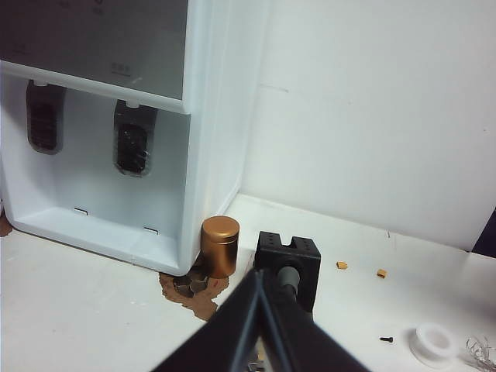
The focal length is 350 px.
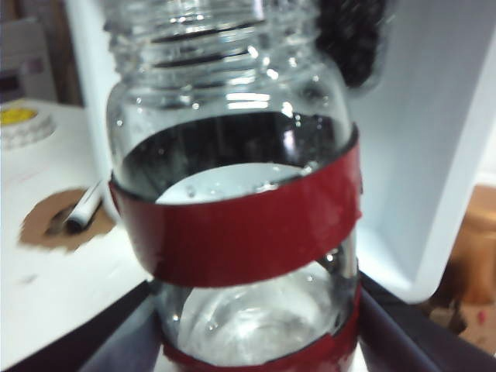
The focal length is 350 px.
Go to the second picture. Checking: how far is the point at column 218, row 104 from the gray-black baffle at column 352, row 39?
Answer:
Just about 121 mm.
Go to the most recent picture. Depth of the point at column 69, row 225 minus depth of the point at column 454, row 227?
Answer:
Something like 106 mm.
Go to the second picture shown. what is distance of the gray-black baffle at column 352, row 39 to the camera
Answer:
172 mm or so.
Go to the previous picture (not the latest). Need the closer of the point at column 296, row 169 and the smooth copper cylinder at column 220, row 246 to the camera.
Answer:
Closer: the smooth copper cylinder at column 220, row 246
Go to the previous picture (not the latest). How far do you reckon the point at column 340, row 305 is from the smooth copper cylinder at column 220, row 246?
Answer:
Around 165 mm, point to point.
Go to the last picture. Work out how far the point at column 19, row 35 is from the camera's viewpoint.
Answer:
Around 1483 mm.
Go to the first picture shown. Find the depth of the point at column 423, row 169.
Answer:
Close to 560 mm.
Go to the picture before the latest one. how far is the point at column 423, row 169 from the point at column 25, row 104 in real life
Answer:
I get 553 mm.
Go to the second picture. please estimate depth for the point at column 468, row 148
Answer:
It's 174 mm away.
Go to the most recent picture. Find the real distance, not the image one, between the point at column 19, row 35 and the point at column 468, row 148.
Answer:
1808 mm
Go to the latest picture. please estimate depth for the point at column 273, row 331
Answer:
83 mm from the camera.
